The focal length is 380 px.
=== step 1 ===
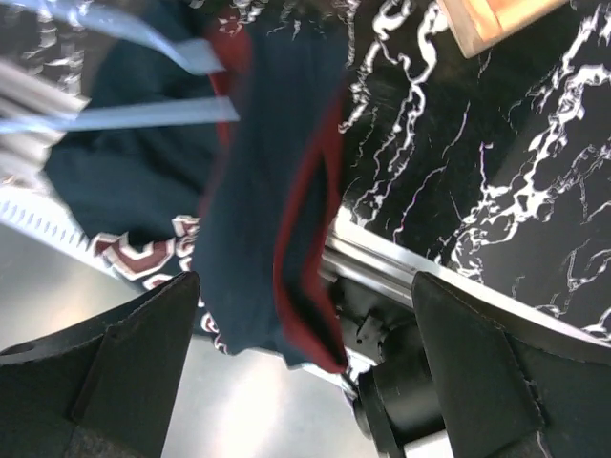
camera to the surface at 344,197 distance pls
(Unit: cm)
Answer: 37.4cm
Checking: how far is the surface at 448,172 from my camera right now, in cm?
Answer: 35.5cm
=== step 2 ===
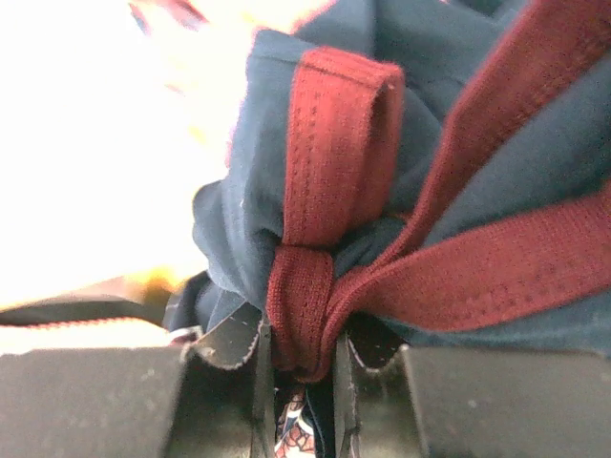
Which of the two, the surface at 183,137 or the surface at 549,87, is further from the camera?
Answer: The surface at 183,137
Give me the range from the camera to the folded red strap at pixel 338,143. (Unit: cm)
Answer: 10.2cm
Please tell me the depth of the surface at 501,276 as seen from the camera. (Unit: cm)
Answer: 10.1cm
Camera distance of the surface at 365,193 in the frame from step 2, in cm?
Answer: 11.3cm
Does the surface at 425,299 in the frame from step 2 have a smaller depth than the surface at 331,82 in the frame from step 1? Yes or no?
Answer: Yes
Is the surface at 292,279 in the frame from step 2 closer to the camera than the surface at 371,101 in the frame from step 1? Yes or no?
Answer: Yes
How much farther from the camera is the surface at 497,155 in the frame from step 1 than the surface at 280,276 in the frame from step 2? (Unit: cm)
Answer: 23.7cm
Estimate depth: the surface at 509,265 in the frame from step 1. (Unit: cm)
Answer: 36.6cm
